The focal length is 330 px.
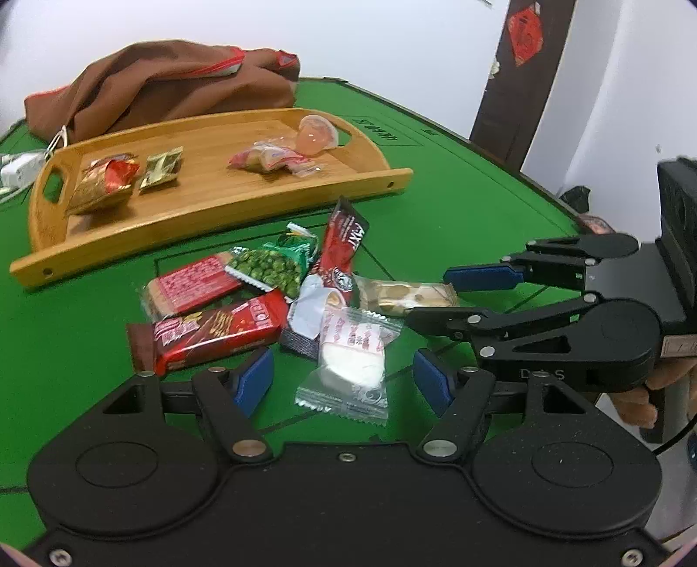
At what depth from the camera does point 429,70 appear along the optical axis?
106.1 cm

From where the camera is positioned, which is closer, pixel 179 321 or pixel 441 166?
pixel 179 321

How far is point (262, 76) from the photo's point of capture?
412 mm

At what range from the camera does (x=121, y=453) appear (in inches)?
1.90

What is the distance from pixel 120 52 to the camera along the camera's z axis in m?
0.289

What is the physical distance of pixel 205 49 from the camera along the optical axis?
1.255ft

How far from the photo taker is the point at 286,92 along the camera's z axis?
44.5cm

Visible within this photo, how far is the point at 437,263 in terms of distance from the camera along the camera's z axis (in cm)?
26.8

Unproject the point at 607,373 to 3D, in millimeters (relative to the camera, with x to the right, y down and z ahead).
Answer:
(105, 40, 95)

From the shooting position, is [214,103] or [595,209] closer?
[214,103]

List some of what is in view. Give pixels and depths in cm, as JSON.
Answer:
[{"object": "red chocolate bar", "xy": [209, 332], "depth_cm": 15.8}, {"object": "bamboo tray", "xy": [209, 218], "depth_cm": 22.9}, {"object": "red wafer packet", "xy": [192, 288], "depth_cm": 18.8}, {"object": "green pea packet", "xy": [275, 262], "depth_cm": 19.6}, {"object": "white cake", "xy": [353, 358], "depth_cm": 15.2}]

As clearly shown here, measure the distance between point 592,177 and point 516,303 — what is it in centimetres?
227.2

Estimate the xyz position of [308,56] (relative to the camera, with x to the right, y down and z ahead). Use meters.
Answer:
(-0.119, -0.668, 0.830)

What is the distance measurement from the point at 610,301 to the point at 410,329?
0.125 m

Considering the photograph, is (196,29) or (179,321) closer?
(179,321)

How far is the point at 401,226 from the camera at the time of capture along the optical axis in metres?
0.301

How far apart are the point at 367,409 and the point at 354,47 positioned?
1.087 meters

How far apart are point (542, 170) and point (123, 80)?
2551 mm
